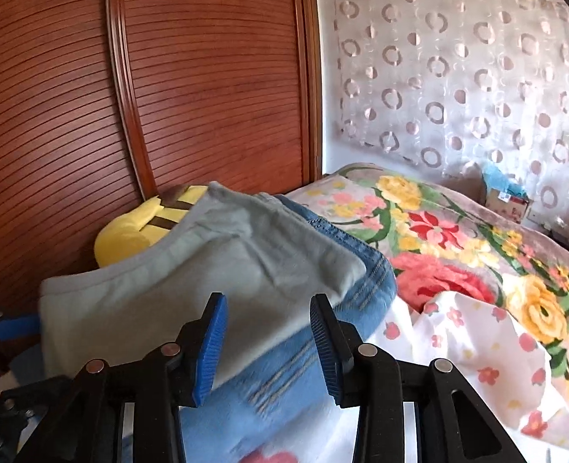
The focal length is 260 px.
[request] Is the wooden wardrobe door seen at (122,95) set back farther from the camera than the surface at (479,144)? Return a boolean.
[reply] false
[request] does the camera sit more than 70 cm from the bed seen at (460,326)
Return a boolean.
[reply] false
